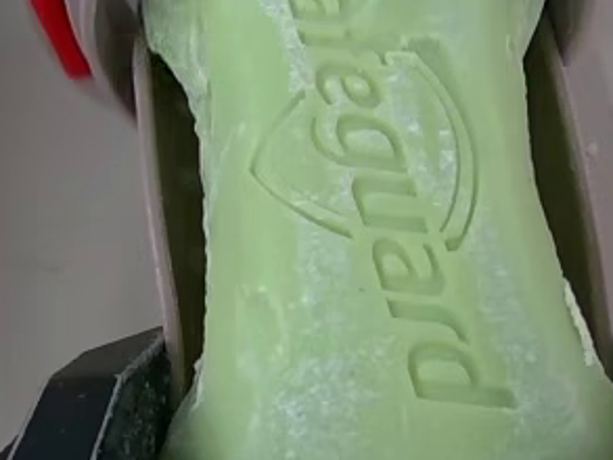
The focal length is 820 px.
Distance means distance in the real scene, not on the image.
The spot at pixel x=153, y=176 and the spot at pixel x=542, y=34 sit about 49 mm from each other.
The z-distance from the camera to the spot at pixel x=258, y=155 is 83 mm.
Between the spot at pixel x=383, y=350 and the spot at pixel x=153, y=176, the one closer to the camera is the spot at pixel x=383, y=350.
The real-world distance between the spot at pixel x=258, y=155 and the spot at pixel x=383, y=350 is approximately 24 mm.
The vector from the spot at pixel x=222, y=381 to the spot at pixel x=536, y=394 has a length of 29 mm.
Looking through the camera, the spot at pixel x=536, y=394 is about 72 mm away.
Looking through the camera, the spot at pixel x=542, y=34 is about 99 mm away.
